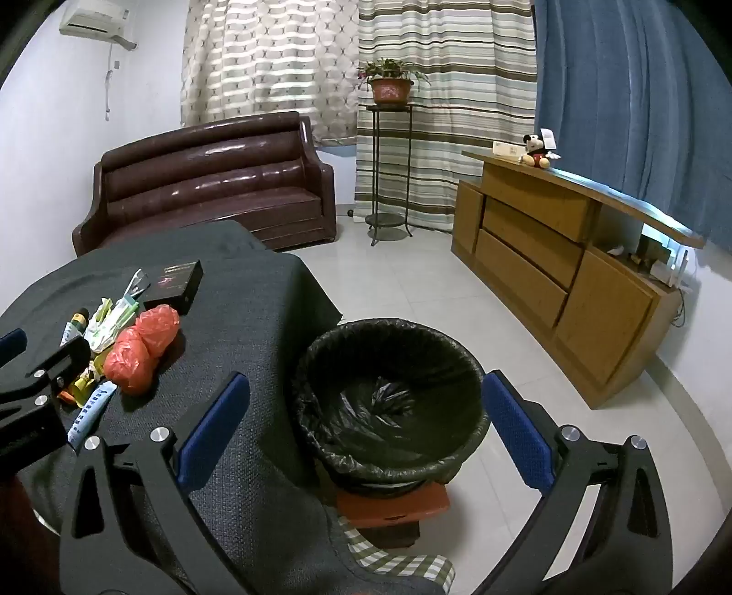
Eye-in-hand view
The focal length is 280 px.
Let me know the depth of point (431,296).
Answer:
Roughly 1.36 meters.
Let me know the depth of point (194,158).
Answer:
Roughly 1.63 meters.
Let me know the depth of point (322,258).
Answer:
Roughly 1.69 meters.
Let me know the depth of point (298,151).
Answer:
Roughly 1.93 meters.
Let me know the depth of point (305,289).
Answer:
Roughly 0.34 meters.
Let me know the depth of point (579,328).
Answer:
Roughly 0.78 meters.
Find the depth of point (330,531).
Answer:
Roughly 0.21 meters.
What is the Euclidean distance between point (431,296) and point (322,258)?
Answer:
Roughly 0.71 meters.
